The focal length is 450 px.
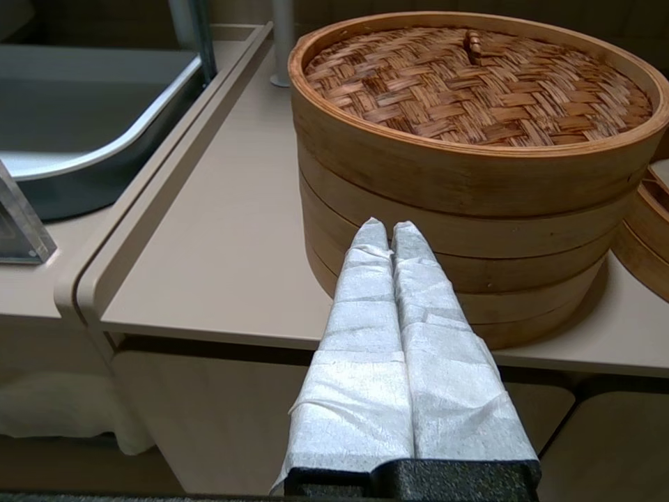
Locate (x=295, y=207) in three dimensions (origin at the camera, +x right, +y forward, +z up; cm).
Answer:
(-3.8, 45.0, 4.3)

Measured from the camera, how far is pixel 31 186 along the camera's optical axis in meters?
0.42

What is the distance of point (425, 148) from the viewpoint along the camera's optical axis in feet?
0.77

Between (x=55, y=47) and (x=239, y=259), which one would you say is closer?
(x=239, y=259)

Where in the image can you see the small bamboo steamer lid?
(478,84)

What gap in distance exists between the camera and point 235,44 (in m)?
0.77

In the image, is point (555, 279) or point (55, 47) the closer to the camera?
point (555, 279)

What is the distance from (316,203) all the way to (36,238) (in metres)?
0.26

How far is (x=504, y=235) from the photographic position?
0.846ft

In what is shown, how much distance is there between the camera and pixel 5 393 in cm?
68.4

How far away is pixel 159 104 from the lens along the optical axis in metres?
0.51

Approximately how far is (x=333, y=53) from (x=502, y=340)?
25.6cm

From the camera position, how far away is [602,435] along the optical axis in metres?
0.38

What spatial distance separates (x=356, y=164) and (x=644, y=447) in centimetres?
36.5

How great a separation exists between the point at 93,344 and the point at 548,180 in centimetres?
36.4

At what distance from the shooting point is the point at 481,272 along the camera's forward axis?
0.911 feet

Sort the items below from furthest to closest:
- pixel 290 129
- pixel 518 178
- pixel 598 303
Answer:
pixel 290 129 > pixel 598 303 > pixel 518 178

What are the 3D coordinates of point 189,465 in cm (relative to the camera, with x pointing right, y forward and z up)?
(-16.6, 52.3, -24.7)

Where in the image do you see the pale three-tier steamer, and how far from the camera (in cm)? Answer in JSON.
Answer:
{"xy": [460, 237], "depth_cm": 26.4}
